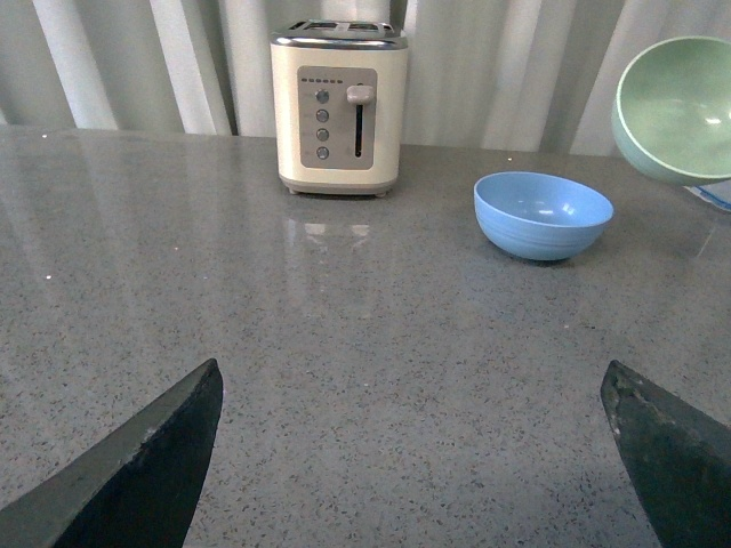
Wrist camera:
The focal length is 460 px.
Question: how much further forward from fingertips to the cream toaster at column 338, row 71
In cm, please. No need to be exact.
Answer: 44

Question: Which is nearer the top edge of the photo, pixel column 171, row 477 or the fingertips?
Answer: the fingertips

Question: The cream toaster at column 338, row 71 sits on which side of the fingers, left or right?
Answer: left

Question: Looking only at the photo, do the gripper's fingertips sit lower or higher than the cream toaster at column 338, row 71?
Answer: lower

